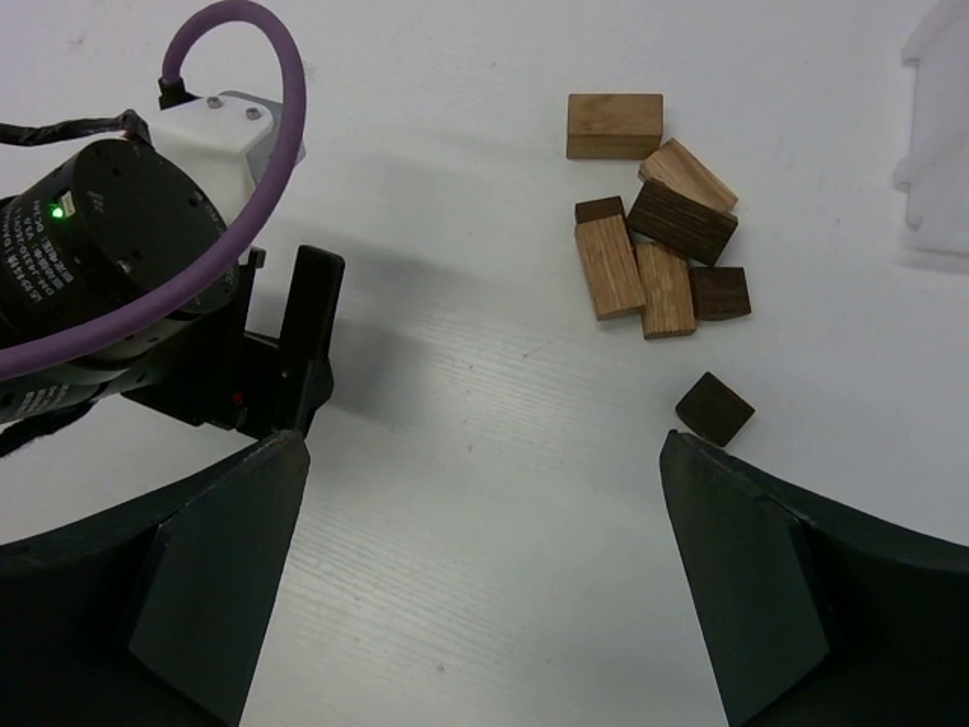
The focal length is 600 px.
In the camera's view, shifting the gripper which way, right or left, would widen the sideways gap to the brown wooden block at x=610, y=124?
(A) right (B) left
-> (B) left
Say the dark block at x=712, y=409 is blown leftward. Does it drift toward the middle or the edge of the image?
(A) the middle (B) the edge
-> (A) the middle
